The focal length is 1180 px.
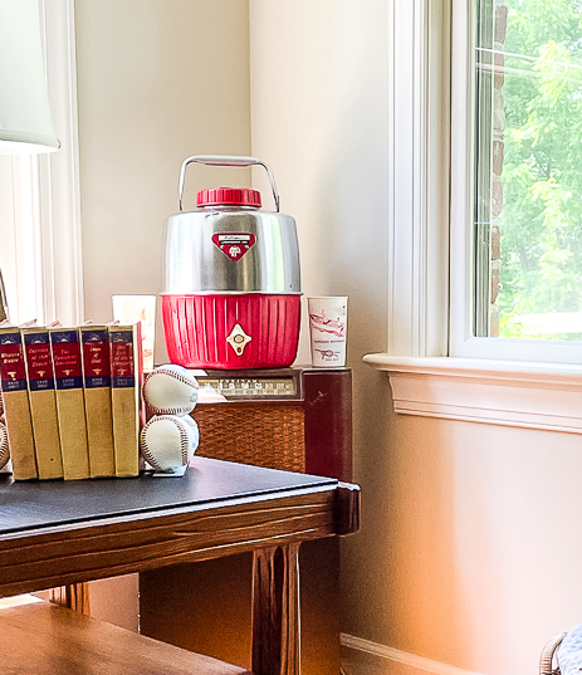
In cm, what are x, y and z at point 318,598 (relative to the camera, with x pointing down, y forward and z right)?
(47, 208, 5)

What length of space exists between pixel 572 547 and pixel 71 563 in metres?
0.98

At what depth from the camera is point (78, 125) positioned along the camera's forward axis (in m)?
2.30

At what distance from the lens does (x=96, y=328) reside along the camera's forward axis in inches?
59.3

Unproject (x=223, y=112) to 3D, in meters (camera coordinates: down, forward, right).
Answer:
(-0.47, 2.51, -0.14)

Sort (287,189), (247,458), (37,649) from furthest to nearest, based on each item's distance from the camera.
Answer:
(287,189), (247,458), (37,649)

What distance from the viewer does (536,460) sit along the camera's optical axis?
2.01 meters

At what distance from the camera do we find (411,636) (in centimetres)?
223

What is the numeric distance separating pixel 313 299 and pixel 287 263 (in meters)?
0.09

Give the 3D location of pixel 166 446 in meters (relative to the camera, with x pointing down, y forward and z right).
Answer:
(0.15, 1.57, -0.17)

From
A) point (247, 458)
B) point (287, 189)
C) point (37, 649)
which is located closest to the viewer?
point (37, 649)

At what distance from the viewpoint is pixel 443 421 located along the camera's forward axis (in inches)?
85.3

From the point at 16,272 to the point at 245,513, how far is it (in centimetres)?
98

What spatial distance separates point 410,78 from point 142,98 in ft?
1.81

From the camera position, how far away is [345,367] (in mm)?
2183

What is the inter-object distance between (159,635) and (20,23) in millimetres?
1042

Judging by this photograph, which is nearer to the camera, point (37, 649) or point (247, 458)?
point (37, 649)

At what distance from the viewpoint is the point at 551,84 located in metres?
2.04

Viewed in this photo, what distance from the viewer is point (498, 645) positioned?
2.07 metres

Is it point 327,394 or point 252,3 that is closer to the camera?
point 327,394

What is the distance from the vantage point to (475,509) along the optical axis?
83.1 inches

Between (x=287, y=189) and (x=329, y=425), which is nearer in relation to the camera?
(x=329, y=425)

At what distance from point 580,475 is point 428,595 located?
43 centimetres
